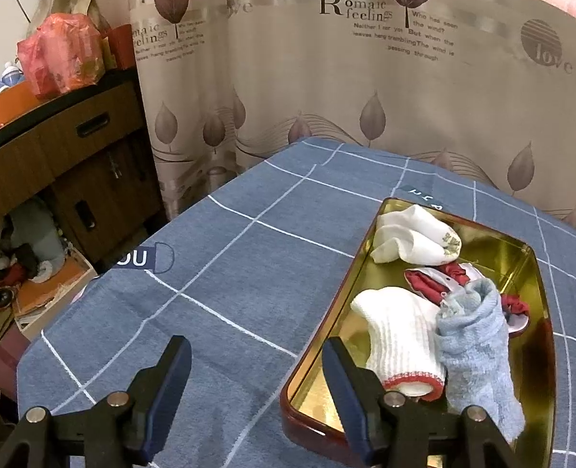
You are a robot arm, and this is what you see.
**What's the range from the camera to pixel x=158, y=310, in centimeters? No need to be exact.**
about 23 cm

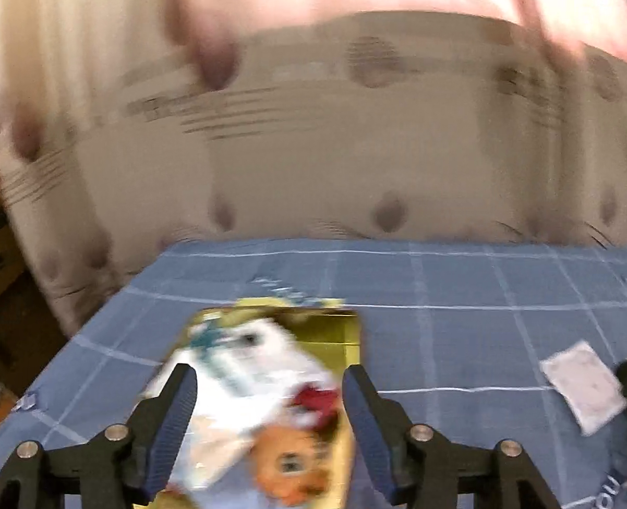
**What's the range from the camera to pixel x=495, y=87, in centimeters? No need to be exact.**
about 36 cm

